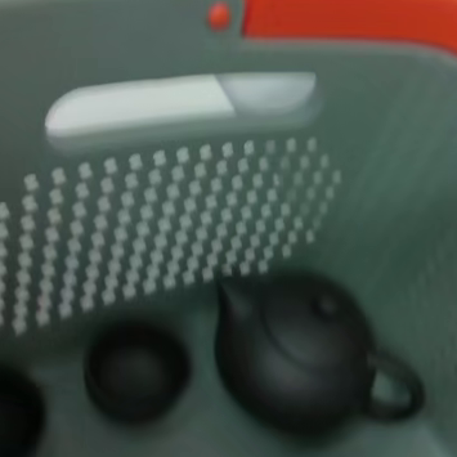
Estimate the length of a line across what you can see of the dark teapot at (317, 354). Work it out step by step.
True size ≈ 7.3 cm
Edges: (309, 275), (325, 432)
Size in the image = √((325 - 309)² + (432 - 275)²) = 158 px
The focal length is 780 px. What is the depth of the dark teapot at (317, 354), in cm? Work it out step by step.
Depth = focal length × true size / size in the image = 780 × 7.3 / 158 = 36.0 cm
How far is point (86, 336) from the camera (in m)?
0.361
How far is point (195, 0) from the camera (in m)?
0.259
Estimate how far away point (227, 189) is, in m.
0.337
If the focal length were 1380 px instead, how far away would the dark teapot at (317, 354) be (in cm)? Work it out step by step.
Depth = focal length × true size / size in the image = 1380 × 7.3 / 158 = 63.8 cm
